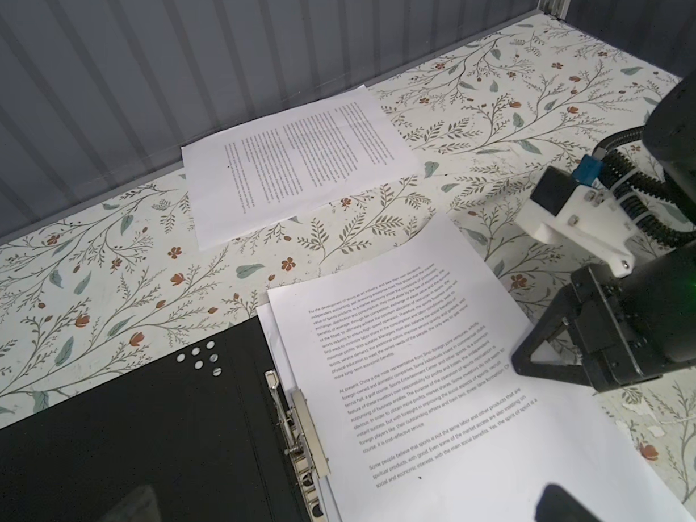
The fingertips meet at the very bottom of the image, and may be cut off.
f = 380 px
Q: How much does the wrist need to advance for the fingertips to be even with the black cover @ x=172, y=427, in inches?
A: 7.6 inches.
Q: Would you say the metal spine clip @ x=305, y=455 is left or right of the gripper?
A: Left.
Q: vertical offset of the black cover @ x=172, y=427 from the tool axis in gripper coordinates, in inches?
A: Down 6.6 inches.
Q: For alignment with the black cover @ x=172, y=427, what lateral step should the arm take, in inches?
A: Left 5.9 inches.
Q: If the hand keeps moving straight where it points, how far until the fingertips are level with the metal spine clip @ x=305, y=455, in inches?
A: 6.2 inches.
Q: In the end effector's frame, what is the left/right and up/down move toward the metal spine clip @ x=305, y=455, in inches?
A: Left 1.2 inches and down 6.4 inches.
